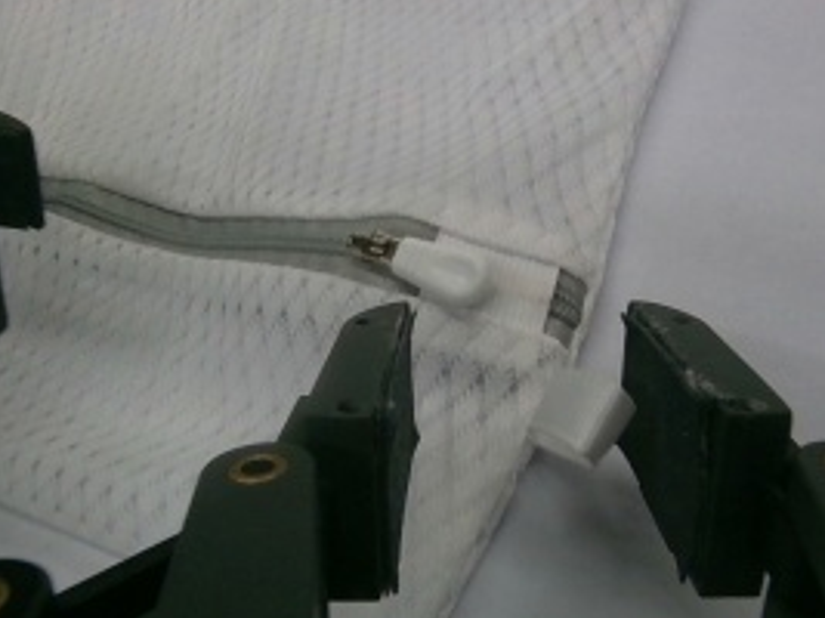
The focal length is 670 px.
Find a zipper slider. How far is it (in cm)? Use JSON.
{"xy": [446, 270], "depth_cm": 12.6}
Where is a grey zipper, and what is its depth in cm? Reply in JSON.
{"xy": [291, 242], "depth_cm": 15.1}
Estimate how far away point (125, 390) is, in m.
0.148
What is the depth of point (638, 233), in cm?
14.3
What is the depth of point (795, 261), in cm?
13.2
